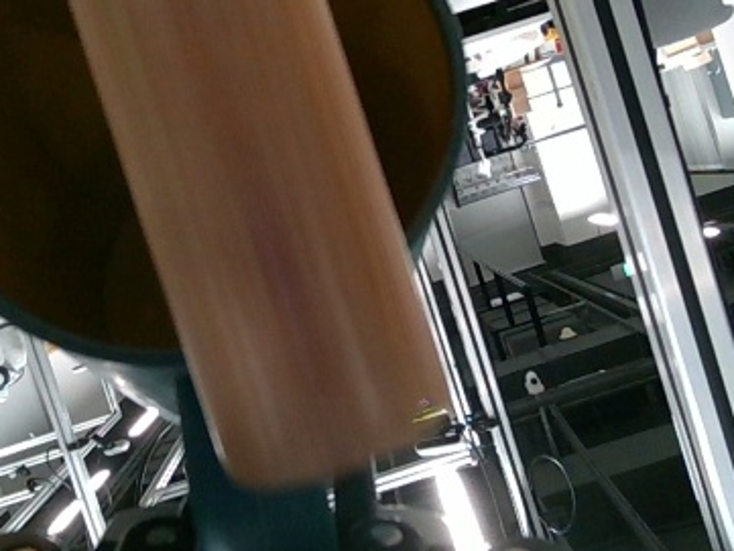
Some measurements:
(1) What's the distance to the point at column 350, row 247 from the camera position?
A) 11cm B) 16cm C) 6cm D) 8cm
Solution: D
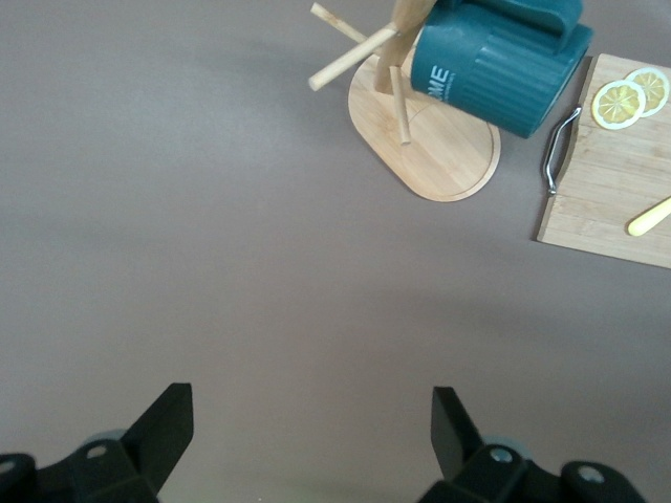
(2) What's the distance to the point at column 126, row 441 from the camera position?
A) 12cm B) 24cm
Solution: A
